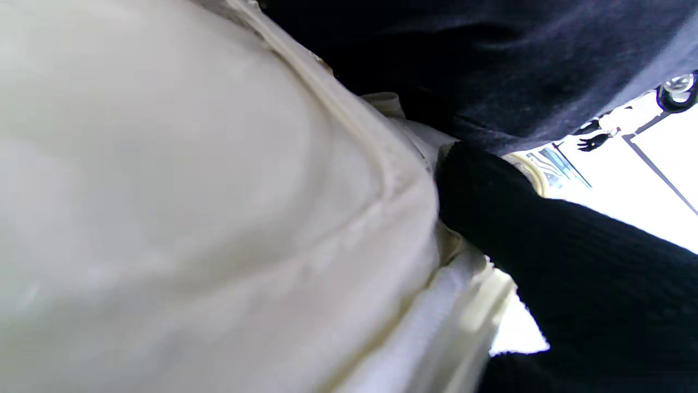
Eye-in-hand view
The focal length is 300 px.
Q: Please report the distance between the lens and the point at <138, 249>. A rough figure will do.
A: 6 centimetres
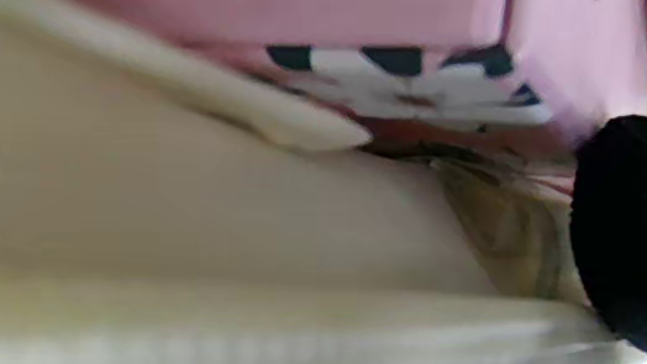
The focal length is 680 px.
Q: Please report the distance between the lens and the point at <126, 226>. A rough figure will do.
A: 6 centimetres
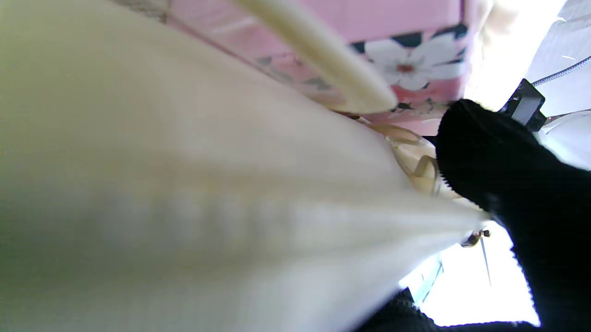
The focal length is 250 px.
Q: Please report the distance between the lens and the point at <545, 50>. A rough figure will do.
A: 30 centimetres
